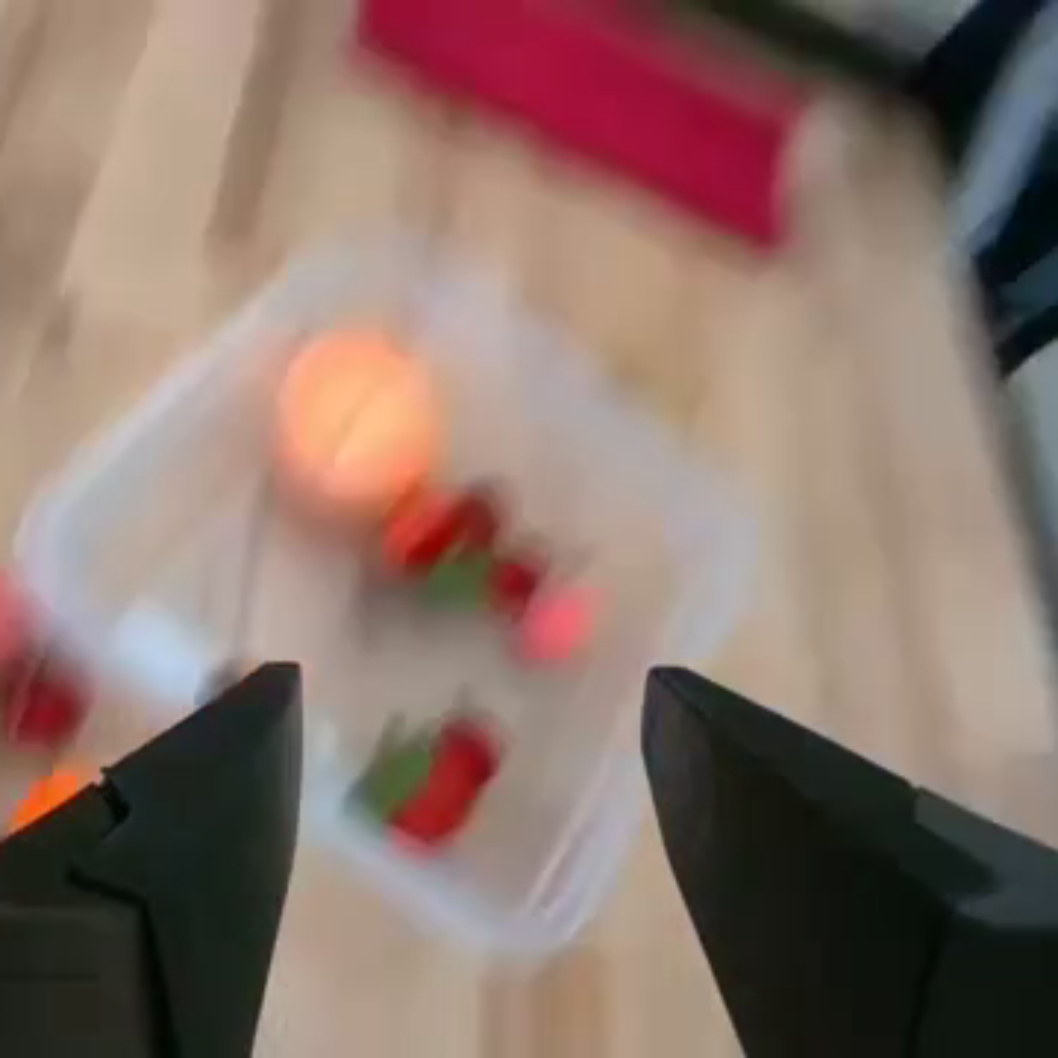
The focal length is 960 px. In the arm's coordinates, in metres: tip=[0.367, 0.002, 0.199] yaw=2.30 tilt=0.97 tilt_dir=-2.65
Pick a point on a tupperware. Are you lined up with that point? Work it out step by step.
Tupperware: pixel (383, 559)
Spot straight below the gripper: (199, 972)
Offset right in the image ≈ 0.052 m
Offset up in the image ≈ 0.142 m
Image right, in the arm's axes = (cos(yaw), sin(yaw)) = (cos(2.30), sin(2.30)) = (-0.666, 0.746)
Image up, in the arm's axes = (-sin(yaw), cos(yaw)) = (-0.746, -0.666)
Move = offset right × image right + offset up × image up = 0.052 × (-0.666, 0.746) + 0.142 × (-0.746, -0.666) = (-0.141, -0.056) m
Goal = tip + move = (0.367, 0.002) + (-0.141, -0.056) = (0.226, -0.054) m
Length of the move = √((-0.141)² + (-0.056)²) = 0.152 m
Lined up (within 0.02 m)? 0.152 ≥ 0.02, so no
